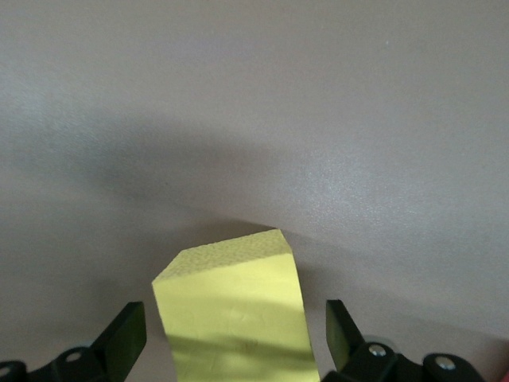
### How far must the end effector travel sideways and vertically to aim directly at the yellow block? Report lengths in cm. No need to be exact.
left: 0 cm and up: 2 cm

